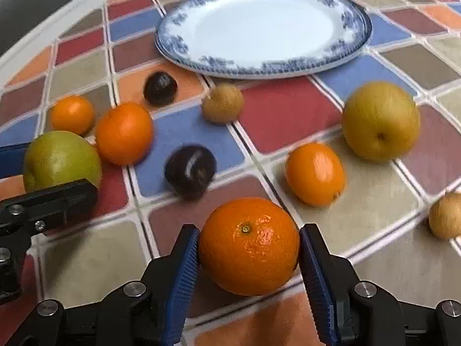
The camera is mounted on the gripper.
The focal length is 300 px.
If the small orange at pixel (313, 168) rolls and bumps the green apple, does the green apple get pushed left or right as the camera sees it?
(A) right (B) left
(B) left
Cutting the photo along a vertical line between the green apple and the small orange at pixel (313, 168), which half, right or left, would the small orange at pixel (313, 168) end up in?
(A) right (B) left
(A) right
